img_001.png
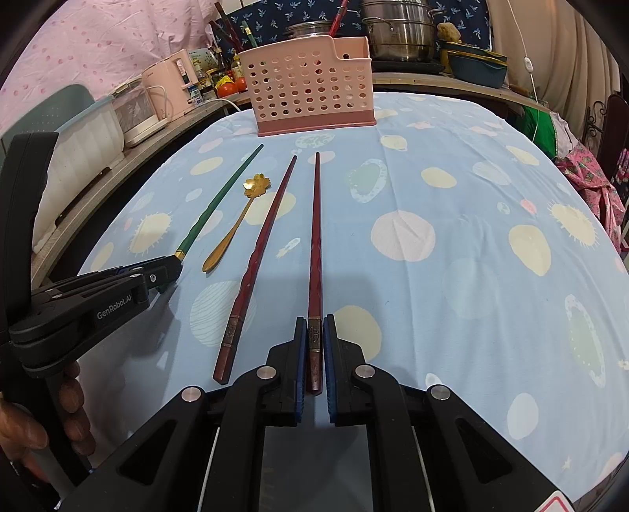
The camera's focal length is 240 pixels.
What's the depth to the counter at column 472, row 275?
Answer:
The camera is 12.9 cm from the counter at column 472, row 275.
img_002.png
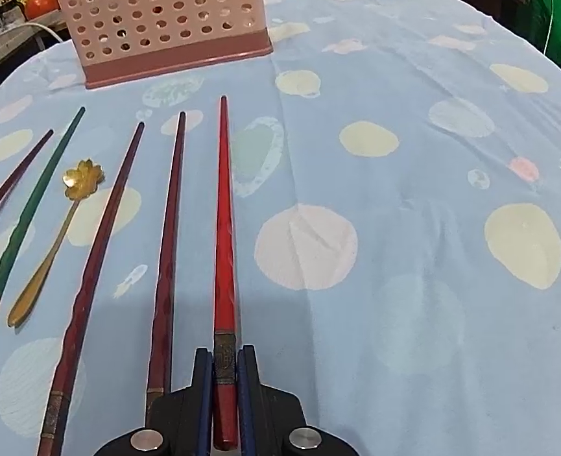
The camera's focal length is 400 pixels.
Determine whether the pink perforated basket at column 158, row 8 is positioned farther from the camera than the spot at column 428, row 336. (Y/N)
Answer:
Y
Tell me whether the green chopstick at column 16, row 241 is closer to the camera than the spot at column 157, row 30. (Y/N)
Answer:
Y
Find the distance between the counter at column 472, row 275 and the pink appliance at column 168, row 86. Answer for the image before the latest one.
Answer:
About 93.6 cm.
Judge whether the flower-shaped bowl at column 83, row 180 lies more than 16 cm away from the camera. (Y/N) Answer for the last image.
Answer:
Y
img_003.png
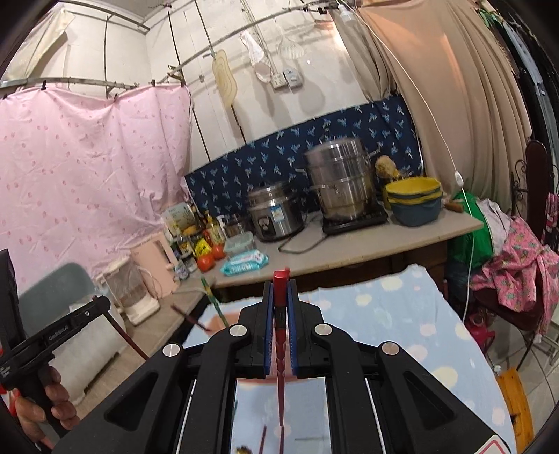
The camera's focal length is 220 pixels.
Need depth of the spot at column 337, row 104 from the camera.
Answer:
The depth is 110.0 cm.
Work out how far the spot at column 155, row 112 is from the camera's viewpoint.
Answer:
Maybe 100.4 cm.
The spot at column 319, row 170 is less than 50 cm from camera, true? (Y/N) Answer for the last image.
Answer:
N
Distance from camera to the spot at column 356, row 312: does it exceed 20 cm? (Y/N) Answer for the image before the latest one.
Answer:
N
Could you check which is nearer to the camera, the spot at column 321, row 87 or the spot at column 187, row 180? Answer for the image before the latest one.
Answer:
The spot at column 187, row 180, I think.
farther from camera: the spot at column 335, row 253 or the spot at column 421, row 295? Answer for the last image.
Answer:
That's the spot at column 335, row 253.
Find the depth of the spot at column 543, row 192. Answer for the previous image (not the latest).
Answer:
Somewhere near 18.7 cm.
